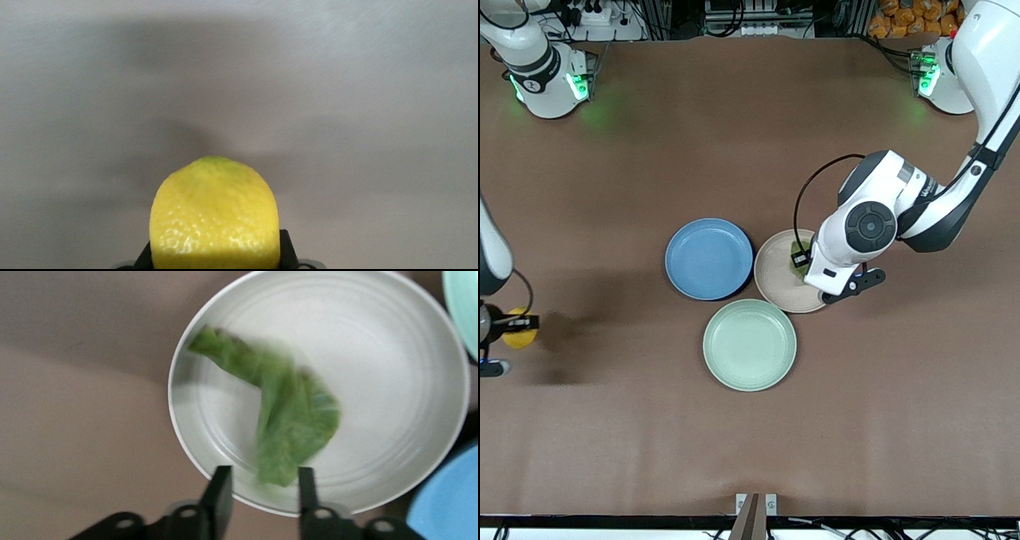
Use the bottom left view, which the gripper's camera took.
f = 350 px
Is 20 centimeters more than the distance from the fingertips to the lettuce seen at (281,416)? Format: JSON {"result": true}
